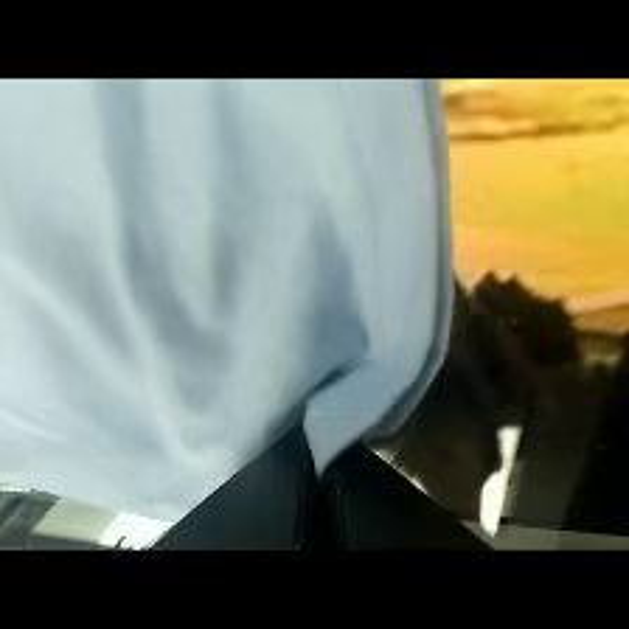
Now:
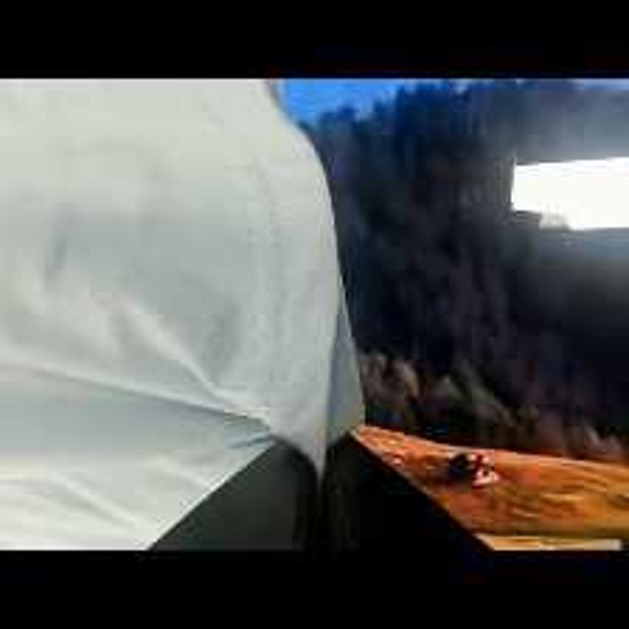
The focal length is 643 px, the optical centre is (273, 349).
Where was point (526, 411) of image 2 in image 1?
out of view
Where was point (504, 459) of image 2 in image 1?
out of view
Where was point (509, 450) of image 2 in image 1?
out of view
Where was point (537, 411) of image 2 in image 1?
out of view
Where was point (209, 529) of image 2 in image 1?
on the gripper
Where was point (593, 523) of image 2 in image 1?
out of view
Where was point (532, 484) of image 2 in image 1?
out of view
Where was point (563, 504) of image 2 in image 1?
out of view
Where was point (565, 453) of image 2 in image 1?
out of view
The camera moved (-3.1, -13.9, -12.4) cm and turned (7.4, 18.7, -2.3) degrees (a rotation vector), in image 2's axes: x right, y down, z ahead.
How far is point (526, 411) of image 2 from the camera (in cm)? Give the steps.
Match in image 1: out of view, so can't triangulate
Depth ~ 21.8 cm
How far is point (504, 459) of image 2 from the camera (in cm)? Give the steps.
Match in image 1: out of view, so can't triangulate
Depth ~ 22.9 cm
